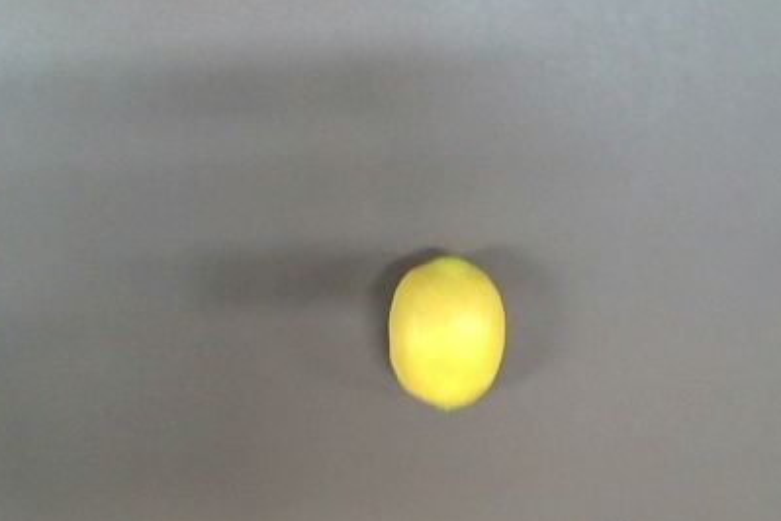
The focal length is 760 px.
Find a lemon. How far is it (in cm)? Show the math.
Location: (445, 324)
Edge pixels: (446, 257), (446, 408)
Span in pixels = 408 - 257 = 151 px
True span ≈ 7.9 cm
Depth = focal length · true span / span in pixels = 760 · 7.9 / 151 = 39.8 cm
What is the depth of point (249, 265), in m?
0.43
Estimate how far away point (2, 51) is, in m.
0.41
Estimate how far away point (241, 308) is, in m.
0.44
